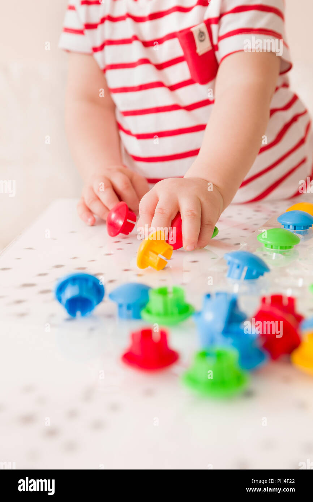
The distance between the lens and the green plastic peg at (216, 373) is 39.2 centimeters.
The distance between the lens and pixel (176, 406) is 39.2 centimeters.
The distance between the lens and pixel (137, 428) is 38.2 centimeters.
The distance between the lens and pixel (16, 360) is 43.0 centimeters.
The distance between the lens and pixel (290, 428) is 38.1 centimeters.
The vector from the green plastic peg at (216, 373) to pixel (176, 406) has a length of 2.9 centimeters.
